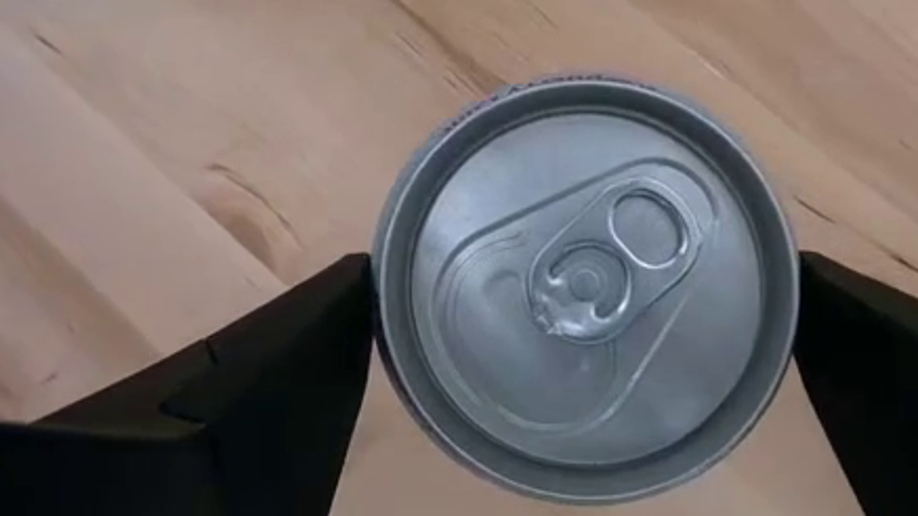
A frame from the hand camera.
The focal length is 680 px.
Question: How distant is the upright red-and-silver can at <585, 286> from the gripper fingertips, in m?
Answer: 0.017 m.

